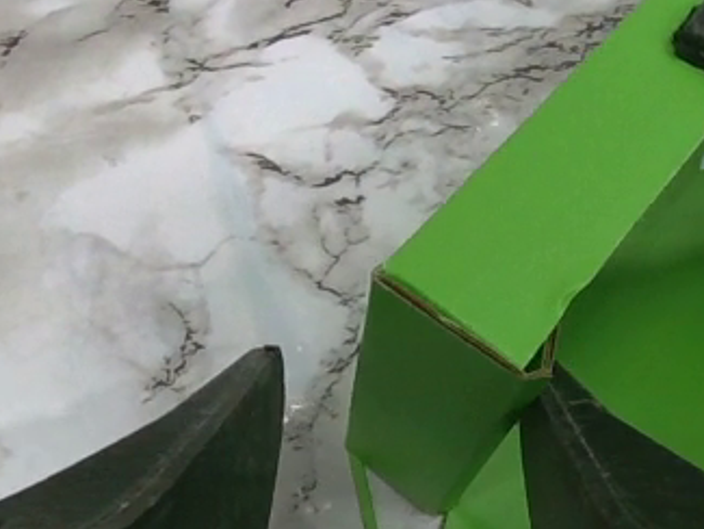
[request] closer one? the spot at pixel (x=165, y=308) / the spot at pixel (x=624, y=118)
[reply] the spot at pixel (x=624, y=118)
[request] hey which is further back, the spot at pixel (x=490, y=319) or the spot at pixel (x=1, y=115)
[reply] The spot at pixel (x=1, y=115) lies farther out.
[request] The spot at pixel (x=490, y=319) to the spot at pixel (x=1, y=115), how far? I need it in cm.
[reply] My estimate is 13.3 cm.
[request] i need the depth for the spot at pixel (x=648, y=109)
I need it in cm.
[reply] Close to 13.0 cm.
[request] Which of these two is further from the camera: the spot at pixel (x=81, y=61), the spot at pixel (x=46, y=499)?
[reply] The spot at pixel (x=81, y=61) lies farther out.
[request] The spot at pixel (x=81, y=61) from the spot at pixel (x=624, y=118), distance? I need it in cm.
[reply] Straight line: 13.1 cm.
